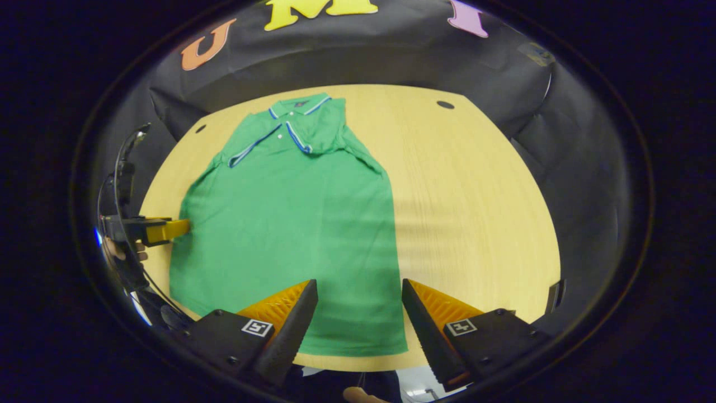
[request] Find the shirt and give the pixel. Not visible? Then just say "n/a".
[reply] [285, 224]
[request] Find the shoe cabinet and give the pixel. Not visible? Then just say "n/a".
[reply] n/a
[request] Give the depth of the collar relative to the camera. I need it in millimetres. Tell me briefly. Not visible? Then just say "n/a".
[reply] Approximately 403 millimetres.
